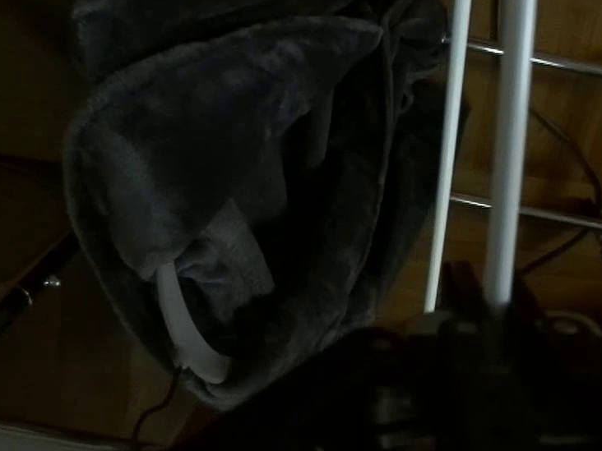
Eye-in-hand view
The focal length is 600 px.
From where the picture was taken, the surface at (165, 38) is about 42.1cm away.
A string stretched from the surface at (99, 11) to the surface at (94, 75) would measure 3.7cm.
Along the camera's viewing axis, the surface at (94, 75) is 37.3cm out.
The camera is separated from the surface at (61, 6) by 62.7cm.
The z-distance from the camera to the surface at (163, 275) is 39.0cm.
Between the surface at (560, 298) and the surface at (99, 11), the lens is nearest to the surface at (99, 11).
